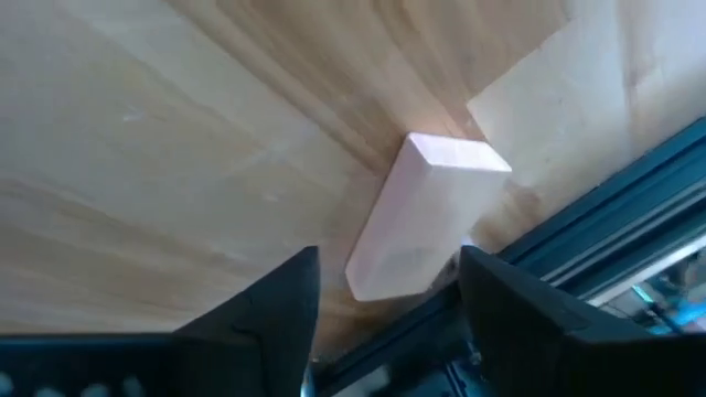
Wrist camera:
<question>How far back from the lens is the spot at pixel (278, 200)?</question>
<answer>I'd say 0.11 meters.</answer>
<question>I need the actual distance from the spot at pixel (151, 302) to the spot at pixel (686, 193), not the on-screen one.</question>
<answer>That's roughly 0.21 meters.</answer>
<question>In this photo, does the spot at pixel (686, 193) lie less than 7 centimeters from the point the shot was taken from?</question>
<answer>no</answer>
